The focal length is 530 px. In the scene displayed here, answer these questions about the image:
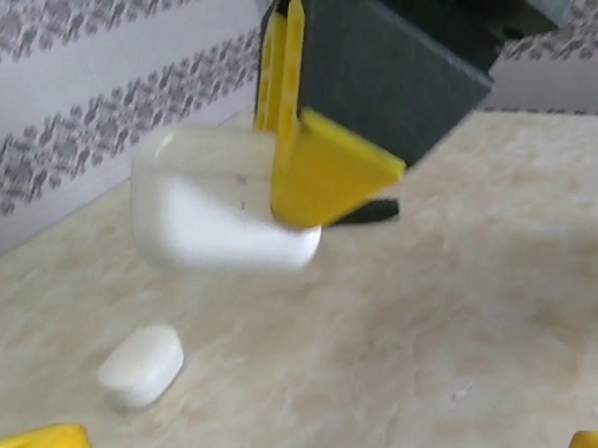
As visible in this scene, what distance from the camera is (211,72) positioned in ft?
2.557

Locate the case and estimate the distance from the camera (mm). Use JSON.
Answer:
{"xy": [219, 211], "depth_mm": 157}

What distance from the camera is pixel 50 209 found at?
1.981 ft

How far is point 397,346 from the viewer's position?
13.34 inches

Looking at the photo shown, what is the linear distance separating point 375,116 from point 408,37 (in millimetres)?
22

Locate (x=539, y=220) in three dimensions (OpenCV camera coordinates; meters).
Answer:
(0.199, -0.003, 0.431)

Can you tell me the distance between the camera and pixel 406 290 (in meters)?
0.386

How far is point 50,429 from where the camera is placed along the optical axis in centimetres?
9.0

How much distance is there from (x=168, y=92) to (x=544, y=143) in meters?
0.471

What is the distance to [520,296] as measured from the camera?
35.6 centimetres

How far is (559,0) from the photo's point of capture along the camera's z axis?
0.138 m

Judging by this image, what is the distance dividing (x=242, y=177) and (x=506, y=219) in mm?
345

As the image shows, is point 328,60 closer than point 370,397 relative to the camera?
Yes

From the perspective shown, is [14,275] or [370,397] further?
[14,275]

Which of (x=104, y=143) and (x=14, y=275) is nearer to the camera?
(x=14, y=275)

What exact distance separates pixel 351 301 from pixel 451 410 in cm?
12.1

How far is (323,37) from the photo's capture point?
135mm

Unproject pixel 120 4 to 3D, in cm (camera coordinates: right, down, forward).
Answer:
(-20.9, -25.6, 65.0)
